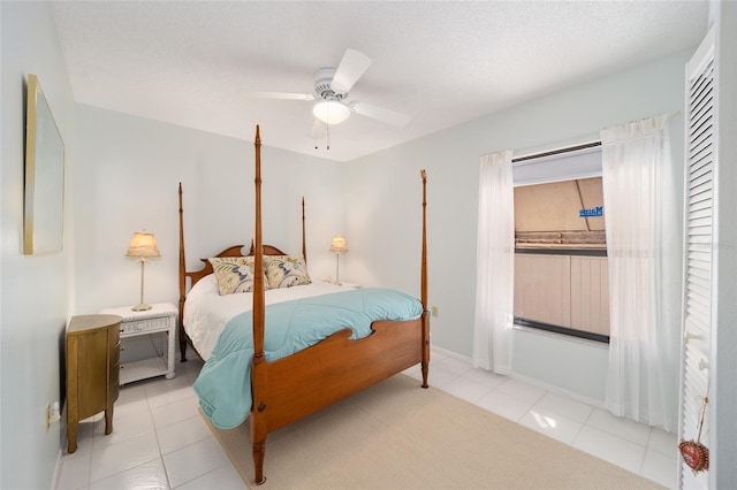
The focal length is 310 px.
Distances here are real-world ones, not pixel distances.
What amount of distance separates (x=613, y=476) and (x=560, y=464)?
0.25 m

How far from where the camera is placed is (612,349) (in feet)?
7.37

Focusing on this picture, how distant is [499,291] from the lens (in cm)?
283

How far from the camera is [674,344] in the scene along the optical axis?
2020mm

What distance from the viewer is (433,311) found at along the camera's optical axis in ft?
11.5

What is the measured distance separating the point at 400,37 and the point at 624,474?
9.17 ft

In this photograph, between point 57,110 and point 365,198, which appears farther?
point 365,198

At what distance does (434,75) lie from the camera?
229 cm

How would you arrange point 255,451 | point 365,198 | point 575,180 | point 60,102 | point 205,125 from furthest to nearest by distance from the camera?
point 365,198 → point 205,125 → point 575,180 → point 60,102 → point 255,451

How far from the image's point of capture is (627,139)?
218cm

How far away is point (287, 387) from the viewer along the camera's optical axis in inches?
69.6

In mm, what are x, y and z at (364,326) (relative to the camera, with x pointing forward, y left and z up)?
(2217, 29, -579)

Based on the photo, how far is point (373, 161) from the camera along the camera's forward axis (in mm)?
4242

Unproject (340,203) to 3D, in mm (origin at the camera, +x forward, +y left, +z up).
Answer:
(4727, 429, 639)

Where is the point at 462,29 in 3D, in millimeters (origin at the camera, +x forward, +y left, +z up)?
(1804, -544, 1252)

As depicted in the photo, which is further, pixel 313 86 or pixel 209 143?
pixel 209 143

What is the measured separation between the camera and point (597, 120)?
2359 millimetres

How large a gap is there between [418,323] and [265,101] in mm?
2341

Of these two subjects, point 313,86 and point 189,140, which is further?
point 189,140

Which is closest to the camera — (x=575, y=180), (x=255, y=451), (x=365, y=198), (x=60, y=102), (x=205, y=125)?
(x=255, y=451)

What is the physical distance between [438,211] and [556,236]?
1.17 meters

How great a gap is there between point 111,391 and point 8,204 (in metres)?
1.60

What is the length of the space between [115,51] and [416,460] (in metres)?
3.15
